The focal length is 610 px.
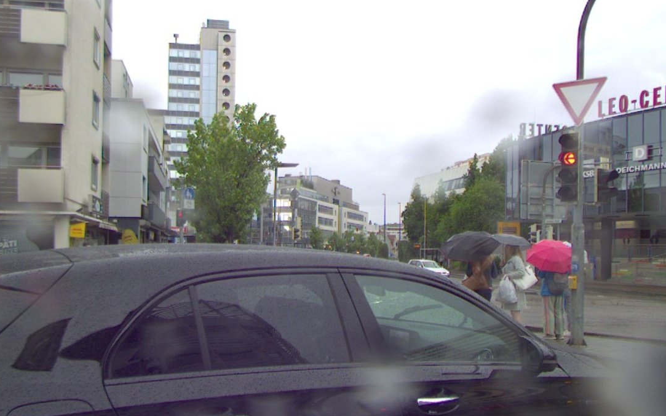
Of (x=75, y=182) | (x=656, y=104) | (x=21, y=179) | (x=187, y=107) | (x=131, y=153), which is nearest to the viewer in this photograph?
(x=656, y=104)

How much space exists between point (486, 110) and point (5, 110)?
700 inches

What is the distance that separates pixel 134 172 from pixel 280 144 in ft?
25.8

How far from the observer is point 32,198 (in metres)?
21.2

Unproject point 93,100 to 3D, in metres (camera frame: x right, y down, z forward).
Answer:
(-11.11, -4.79, 27.37)

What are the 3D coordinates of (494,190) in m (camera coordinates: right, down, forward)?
(17.94, -1.85, 70.19)

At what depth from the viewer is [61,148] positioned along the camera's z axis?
2147 cm

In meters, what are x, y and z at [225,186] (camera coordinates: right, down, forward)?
(-5.70, -1.09, 31.69)

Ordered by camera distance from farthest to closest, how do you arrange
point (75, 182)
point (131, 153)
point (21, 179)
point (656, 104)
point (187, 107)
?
point (131, 153), point (75, 182), point (21, 179), point (187, 107), point (656, 104)

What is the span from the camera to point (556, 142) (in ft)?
34.2

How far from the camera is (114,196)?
102 ft

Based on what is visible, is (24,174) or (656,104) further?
(24,174)

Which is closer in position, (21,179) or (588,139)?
(588,139)

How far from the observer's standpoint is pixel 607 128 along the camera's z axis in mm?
10238

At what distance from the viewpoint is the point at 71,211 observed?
72.4 ft

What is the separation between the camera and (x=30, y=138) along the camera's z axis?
2275 cm

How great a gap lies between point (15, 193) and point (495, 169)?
207 ft

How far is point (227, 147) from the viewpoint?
31142 mm

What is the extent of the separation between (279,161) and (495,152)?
4976 cm

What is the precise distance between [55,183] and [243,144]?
10.9 m

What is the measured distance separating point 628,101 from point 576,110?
2.41 feet

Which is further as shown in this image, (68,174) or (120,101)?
(120,101)

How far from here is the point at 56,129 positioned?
22897 mm
